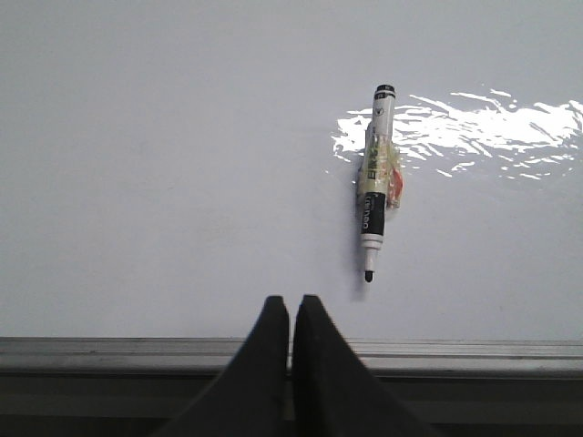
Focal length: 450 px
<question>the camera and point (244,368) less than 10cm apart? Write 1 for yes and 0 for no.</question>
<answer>1</answer>
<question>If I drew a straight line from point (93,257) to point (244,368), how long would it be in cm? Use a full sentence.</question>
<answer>A string stretched from point (93,257) to point (244,368) would measure 25.9cm.</answer>
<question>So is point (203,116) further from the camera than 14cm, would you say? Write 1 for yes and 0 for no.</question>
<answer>1</answer>
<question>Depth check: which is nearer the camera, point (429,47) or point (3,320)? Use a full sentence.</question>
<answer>Looking at point (429,47) and point (3,320), what sits nearer the lens is point (3,320).</answer>
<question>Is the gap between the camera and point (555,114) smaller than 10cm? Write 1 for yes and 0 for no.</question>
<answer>0</answer>
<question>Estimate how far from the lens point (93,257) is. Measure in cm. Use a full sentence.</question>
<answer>The range from the camera to point (93,257) is 30.6cm.</answer>
